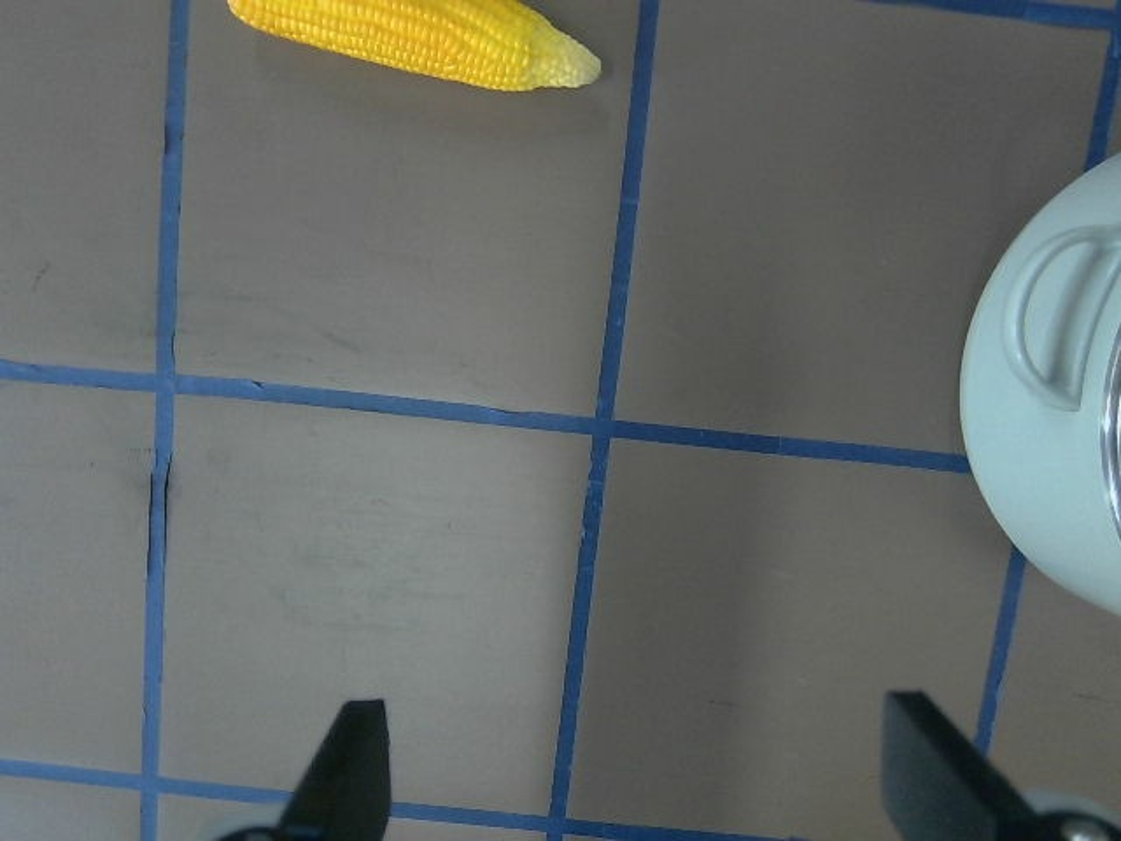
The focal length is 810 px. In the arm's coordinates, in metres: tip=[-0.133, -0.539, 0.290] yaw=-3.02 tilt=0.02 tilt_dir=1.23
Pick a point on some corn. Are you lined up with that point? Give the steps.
Corn: at (412, 39)
Going straight down, the gripper lands at: (593, 463)
Gap right in the picture ≈ -0.085 m
Gap up in the picture ≈ 0.209 m
Picture right, in the arm's axes = (cos(yaw), sin(yaw)) = (cos(-3.02), sin(-3.02)) = (-0.993, -0.121)
Picture up, in the arm's axes = (-sin(yaw), cos(yaw)) = (0.121, -0.993)
Move = gap right × picture right + gap up × picture up = -0.085 × (-0.993, -0.121) + 0.209 × (0.121, -0.993) = (0.110, -0.197) m
Goal = tip + move = (-0.133, -0.539) + (0.110, -0.197) = (-0.023, -0.736) m
Distance to move = √(0.110² + (-0.197)²) = 0.226 m
Lined up (within 0.02 m)? 0.226 ≥ 0.02, so no
